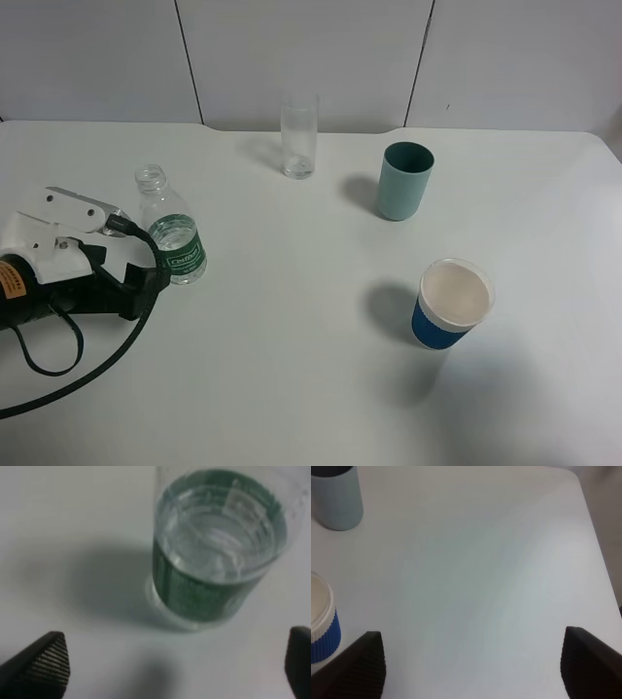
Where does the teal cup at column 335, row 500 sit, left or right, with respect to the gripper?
Left
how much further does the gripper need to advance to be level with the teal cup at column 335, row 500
Approx. 0.355 m
